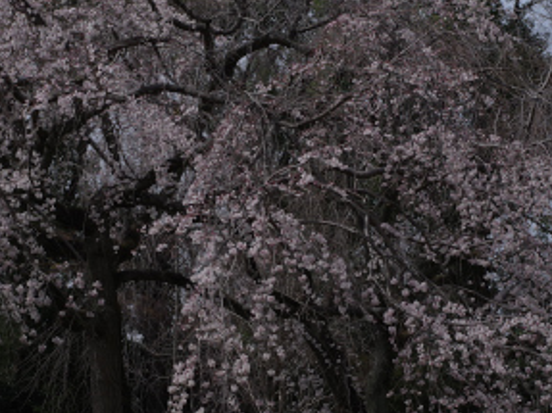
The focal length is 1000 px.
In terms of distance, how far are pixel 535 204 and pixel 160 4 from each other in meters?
3.85

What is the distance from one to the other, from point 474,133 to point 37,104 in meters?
3.84

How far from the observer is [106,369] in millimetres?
9445

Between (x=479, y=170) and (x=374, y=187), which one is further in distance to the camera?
(x=374, y=187)

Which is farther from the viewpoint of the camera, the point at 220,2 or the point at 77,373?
the point at 77,373

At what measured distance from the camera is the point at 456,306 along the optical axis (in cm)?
714

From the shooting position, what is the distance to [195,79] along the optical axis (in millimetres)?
10340

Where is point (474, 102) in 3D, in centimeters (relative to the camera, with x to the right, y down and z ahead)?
(198, -103, 1012)

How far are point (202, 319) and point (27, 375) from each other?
1178 centimetres

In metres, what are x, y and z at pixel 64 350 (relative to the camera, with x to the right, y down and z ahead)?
(-3.14, 2.14, 14.80)

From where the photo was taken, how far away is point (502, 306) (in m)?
7.64

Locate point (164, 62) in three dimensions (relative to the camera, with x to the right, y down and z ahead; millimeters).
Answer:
(-1078, -1389, 9832)

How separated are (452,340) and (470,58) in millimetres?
3818

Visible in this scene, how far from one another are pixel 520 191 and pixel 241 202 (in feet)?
8.54

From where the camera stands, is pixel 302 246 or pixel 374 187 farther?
pixel 374 187

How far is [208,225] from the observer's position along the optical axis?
7.24 meters

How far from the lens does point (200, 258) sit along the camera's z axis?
7171 millimetres

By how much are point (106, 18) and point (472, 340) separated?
14.4 feet

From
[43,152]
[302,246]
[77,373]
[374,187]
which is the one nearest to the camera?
[302,246]

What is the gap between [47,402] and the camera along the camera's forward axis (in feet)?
62.5

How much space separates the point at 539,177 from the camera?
8661 millimetres

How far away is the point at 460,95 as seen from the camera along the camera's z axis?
387 inches

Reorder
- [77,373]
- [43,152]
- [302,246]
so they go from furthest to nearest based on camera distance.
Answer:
[77,373]
[43,152]
[302,246]
